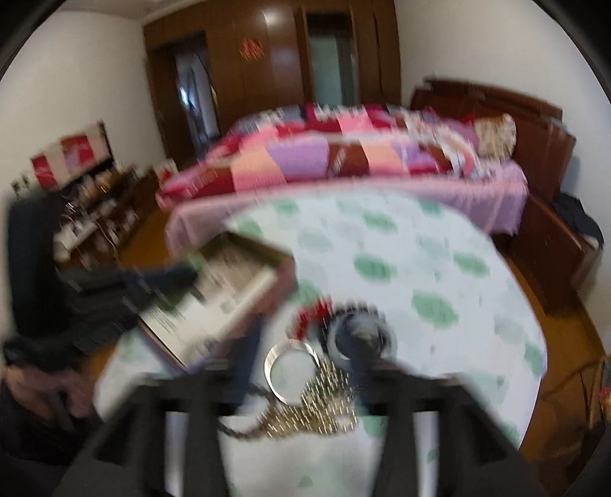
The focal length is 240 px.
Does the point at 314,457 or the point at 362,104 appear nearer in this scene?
the point at 314,457

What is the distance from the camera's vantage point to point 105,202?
1.377 meters

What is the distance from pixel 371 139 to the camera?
97.6cm

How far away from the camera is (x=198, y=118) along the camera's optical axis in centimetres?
352.7

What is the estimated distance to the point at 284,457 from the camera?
15.8 cm

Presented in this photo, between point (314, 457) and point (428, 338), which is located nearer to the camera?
point (314, 457)

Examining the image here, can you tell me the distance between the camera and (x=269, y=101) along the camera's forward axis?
263.5 cm

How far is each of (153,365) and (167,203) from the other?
0.892m

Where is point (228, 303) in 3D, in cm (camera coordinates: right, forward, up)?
(-9.3, 30.2, -5.7)

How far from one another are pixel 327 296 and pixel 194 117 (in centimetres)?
458.9

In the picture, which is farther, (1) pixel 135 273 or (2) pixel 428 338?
(2) pixel 428 338

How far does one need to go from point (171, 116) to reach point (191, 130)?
2.244 ft

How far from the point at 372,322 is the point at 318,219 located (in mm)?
244

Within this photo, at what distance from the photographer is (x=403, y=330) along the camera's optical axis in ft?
0.820

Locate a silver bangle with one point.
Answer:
(269, 367)

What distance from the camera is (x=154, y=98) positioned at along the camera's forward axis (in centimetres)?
220.7

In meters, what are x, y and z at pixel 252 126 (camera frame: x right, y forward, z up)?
(-0.353, 1.558, 1.026)

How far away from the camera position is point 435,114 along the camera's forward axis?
1.594 m
